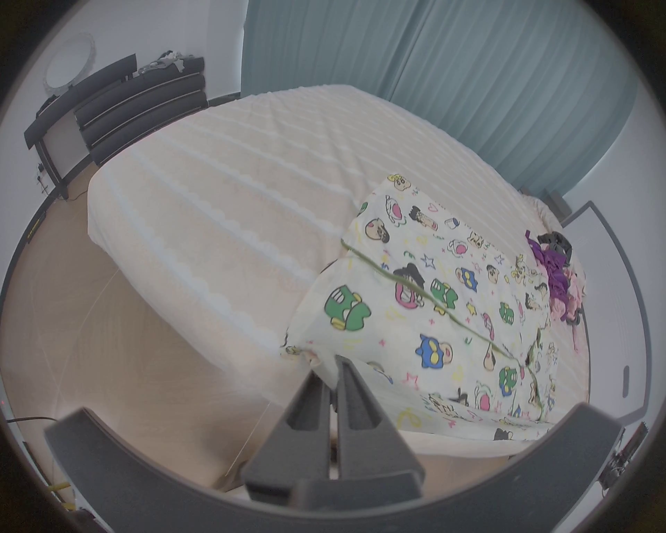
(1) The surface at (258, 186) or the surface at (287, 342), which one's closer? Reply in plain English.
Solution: The nearer one is the surface at (287, 342).
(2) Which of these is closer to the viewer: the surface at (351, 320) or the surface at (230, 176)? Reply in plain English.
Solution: The surface at (351, 320) is in front.
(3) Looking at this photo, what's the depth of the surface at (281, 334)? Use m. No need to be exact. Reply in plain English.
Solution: It's about 0.16 meters away.
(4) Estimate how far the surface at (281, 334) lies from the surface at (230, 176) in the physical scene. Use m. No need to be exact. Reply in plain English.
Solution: Around 0.25 meters.
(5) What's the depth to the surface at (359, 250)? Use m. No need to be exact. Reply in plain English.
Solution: Somewhere near 0.22 meters.
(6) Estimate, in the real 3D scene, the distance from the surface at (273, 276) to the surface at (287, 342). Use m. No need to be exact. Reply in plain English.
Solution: 0.07 meters or so.
